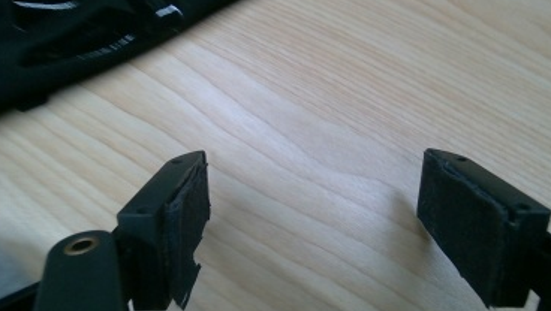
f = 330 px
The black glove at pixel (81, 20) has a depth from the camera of 14.1 cm.
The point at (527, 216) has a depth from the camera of 5.8 cm.
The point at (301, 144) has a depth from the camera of 12.2 cm.
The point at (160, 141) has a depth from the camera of 12.4 cm.
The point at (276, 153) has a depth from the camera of 12.1 cm.
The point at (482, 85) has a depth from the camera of 13.1 cm.
